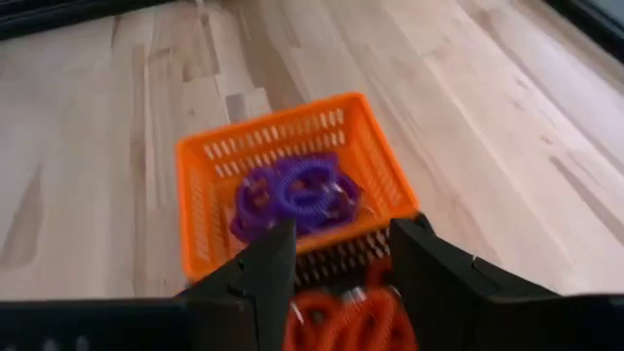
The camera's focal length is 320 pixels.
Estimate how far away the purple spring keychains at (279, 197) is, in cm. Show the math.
Physical span ~ 9.9 cm
Edges: (236, 203), (359, 188)
Span in pixels = sqrt((359 - 236)**2 + (203 - 188)**2) = 124 px
Depth = focal length * physical span / span in pixels = 320 * 9.9 / 124 = 25.5 cm
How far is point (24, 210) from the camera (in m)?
0.29
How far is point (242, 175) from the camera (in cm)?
28.4
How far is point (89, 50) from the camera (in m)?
0.41
